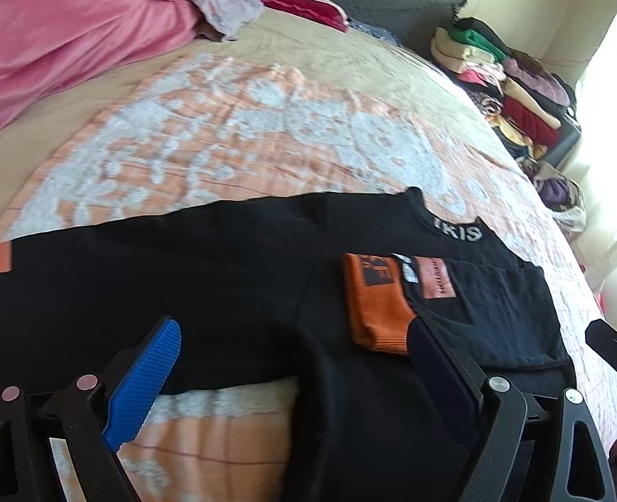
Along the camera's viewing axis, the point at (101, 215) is 206 millimeters out.
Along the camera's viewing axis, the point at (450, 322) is 251 millimeters out.
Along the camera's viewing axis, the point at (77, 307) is 152 millimeters out.
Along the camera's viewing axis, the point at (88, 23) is 238 millimeters out.
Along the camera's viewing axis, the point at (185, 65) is 421 millimeters out.
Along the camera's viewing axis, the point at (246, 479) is 136 millimeters out.
